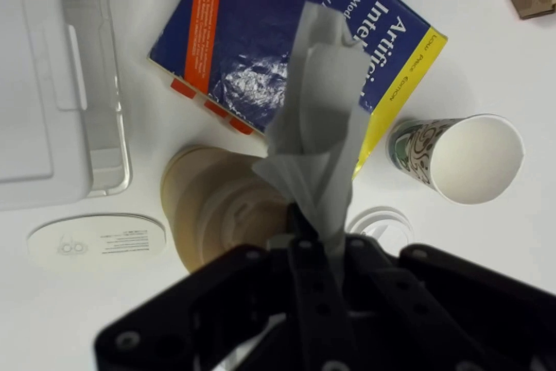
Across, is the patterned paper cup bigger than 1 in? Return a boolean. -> True
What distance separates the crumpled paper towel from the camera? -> Estimated at 5.7 in.
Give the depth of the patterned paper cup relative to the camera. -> About 14.0 in from the camera.
